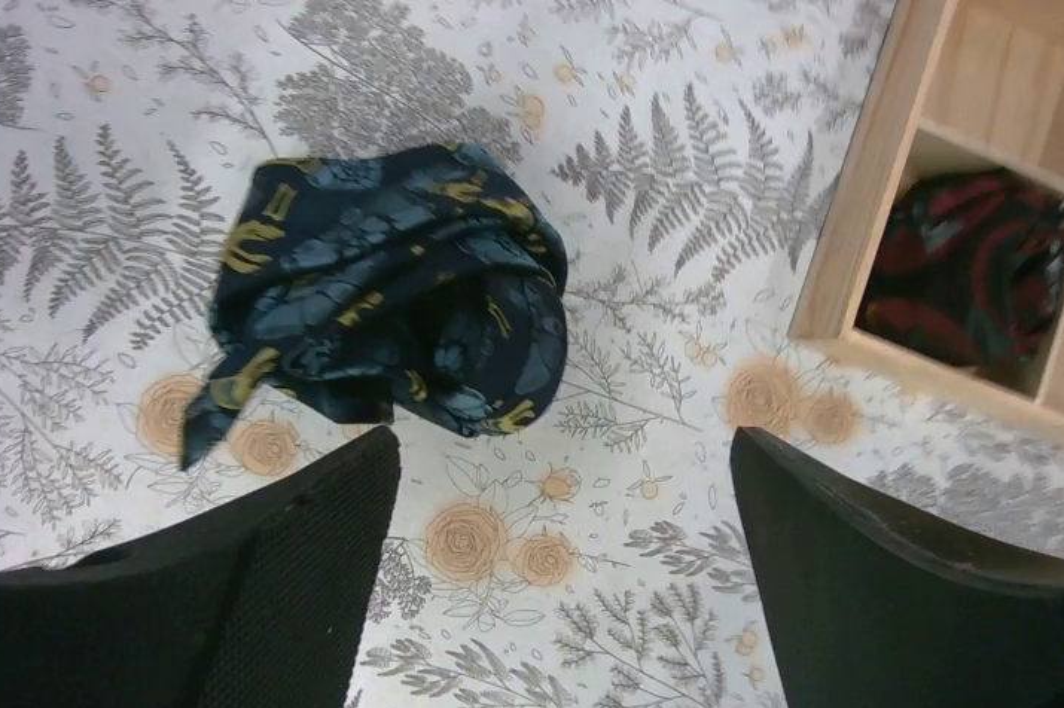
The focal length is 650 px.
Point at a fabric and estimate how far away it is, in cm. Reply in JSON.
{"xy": [960, 298], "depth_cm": 29.1}
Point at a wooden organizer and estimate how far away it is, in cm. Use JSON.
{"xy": [1039, 88], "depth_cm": 36.7}
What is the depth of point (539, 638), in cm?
32.7
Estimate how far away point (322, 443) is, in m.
0.312
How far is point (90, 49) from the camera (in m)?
0.297
